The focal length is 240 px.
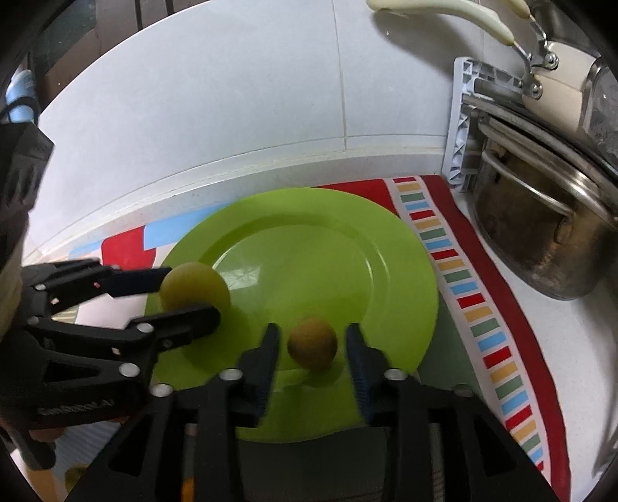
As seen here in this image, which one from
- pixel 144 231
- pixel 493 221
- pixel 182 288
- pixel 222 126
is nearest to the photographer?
pixel 182 288

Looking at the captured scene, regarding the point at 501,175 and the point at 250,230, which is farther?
the point at 250,230

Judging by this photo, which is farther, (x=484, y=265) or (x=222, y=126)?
(x=222, y=126)

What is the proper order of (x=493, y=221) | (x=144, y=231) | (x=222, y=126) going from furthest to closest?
(x=144, y=231) → (x=222, y=126) → (x=493, y=221)

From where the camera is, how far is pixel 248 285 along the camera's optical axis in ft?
0.589

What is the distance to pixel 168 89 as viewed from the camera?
0.155 m

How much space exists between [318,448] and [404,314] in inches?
3.71

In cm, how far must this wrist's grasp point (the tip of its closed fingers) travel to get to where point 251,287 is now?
7.1

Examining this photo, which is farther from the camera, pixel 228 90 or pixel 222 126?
pixel 222 126

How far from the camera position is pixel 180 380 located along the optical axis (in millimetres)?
120

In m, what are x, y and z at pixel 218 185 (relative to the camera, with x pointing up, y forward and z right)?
(0.087, 0.233, -0.101)

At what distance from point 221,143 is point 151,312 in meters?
0.180

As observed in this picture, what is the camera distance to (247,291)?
0.176 m

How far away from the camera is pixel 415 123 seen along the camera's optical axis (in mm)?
221

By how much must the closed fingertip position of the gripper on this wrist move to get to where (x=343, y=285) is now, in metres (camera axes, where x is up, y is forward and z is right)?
(0.022, 0.040, 0.021)

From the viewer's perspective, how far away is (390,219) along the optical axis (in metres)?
0.192

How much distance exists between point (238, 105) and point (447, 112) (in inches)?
9.41

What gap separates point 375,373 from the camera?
0.253 ft

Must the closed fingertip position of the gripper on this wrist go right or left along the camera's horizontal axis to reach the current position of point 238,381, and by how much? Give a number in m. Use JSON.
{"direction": "left", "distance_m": 0.027}

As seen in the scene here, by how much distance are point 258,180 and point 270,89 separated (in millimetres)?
99

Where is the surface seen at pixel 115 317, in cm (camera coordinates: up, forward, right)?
(-5.3, 17.5, -19.9)

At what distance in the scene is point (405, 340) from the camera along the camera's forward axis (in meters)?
0.124

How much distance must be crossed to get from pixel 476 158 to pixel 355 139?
0.146 meters

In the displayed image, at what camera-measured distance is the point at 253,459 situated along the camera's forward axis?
0.099 m

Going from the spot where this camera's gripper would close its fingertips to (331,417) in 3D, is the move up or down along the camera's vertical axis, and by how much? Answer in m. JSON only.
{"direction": "down", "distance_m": 0.039}

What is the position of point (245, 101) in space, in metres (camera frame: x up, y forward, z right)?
(0.161, 0.187, -0.066)

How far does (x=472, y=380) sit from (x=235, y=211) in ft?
0.810
